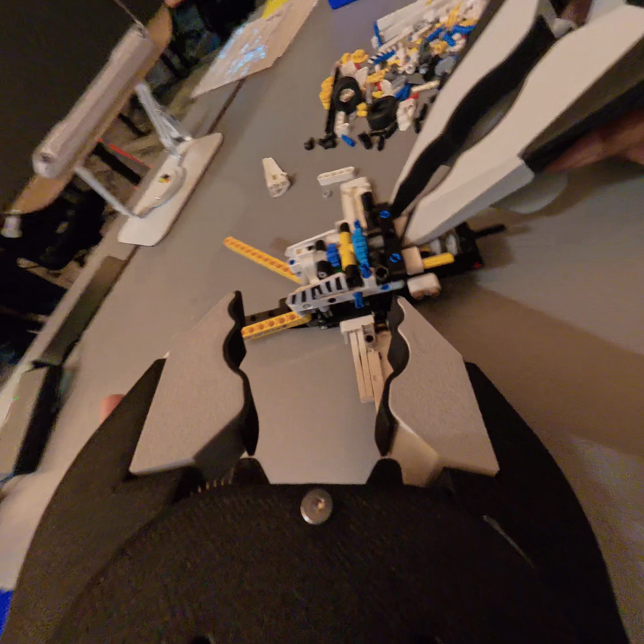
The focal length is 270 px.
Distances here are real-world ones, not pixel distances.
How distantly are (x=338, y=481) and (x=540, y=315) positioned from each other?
148 mm

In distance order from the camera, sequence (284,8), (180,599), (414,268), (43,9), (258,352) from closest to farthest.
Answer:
(180,599)
(414,268)
(258,352)
(43,9)
(284,8)

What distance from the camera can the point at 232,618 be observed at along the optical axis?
3.8 cm

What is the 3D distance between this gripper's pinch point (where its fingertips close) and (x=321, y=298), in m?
0.006

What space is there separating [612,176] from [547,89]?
0.346 feet

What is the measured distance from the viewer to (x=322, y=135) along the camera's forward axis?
31.3cm

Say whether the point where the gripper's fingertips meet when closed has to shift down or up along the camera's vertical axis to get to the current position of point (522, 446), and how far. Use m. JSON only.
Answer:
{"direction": "down", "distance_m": 0.044}

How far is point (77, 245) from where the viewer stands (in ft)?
5.479

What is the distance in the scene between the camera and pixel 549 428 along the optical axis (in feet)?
0.419

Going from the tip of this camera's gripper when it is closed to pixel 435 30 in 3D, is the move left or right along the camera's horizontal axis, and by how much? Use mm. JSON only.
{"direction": "right", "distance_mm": 112}

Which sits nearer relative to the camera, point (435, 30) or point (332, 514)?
point (332, 514)

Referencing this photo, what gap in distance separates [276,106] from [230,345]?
447 mm

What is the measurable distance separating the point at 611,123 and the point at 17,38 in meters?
0.507

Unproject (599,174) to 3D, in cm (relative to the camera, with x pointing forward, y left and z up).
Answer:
(15.8, -16.3, 8.6)

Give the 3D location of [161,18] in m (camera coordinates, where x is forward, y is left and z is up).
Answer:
(0.343, 0.203, 0.385)

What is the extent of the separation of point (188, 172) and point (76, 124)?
167mm

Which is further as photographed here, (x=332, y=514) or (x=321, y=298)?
(x=321, y=298)

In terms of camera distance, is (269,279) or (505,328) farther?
(269,279)

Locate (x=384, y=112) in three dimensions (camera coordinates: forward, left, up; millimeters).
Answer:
(254, -58, 197)

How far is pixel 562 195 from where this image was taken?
0.164m

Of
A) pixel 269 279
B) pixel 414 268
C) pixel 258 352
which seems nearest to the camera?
pixel 414 268

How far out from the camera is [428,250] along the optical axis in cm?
15.4

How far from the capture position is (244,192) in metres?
0.349

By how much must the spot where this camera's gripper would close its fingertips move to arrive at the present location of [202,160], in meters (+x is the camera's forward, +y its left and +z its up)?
(0.291, 0.196, 0.251)

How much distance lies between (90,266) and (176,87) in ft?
15.464

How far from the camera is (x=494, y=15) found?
117 mm

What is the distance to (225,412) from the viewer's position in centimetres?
7.2
